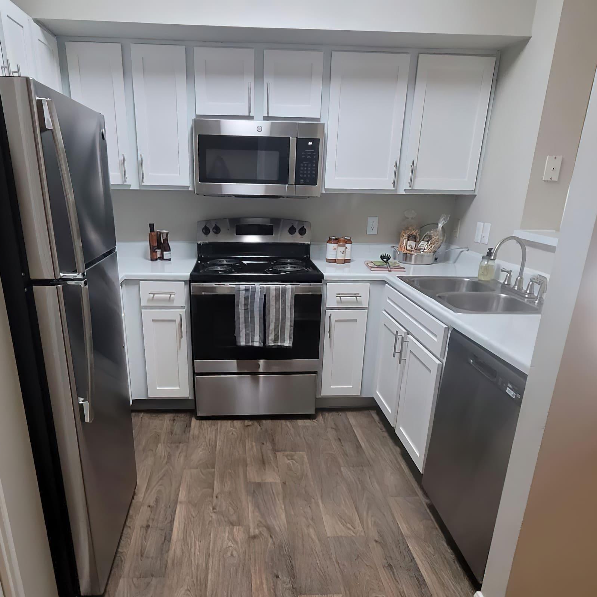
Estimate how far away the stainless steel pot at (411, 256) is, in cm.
252.5
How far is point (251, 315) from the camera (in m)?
2.174
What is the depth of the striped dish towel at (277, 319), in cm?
219.1
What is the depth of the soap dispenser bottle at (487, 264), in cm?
208.0
